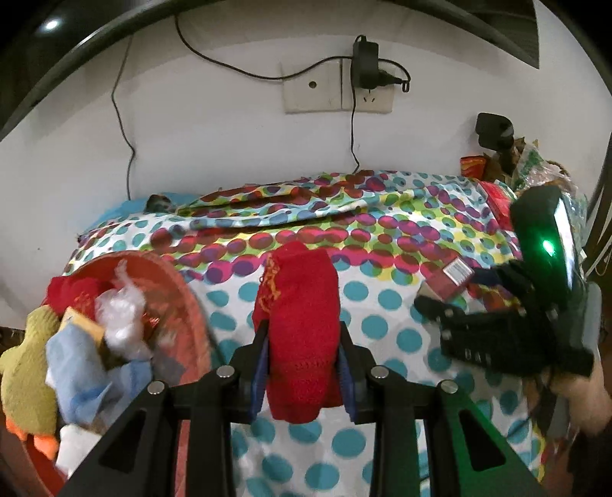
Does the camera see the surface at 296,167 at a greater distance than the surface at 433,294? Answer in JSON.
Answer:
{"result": true}
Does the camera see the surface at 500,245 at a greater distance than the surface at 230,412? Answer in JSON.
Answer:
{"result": true}
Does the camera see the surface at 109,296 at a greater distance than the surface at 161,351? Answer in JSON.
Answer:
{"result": false}
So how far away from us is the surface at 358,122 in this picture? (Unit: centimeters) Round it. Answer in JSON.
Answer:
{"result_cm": 31}
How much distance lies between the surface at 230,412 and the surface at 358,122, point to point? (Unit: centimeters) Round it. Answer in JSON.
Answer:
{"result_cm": 38}
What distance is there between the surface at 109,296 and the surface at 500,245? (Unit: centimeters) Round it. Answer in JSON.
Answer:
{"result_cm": 45}
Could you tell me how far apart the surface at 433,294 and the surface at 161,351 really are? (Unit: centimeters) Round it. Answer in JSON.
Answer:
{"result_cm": 25}
